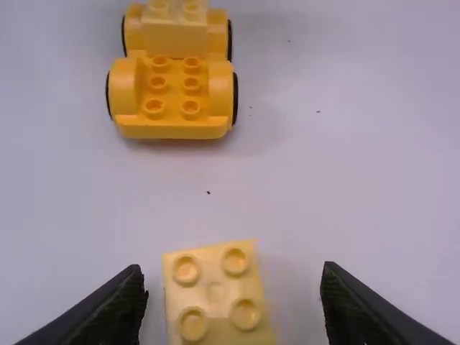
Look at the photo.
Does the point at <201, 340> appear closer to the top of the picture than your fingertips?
No.

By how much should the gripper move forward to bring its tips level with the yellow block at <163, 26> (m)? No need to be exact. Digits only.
0.09

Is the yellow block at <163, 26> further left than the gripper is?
Yes.

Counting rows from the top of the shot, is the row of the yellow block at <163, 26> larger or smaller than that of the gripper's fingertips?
Smaller.

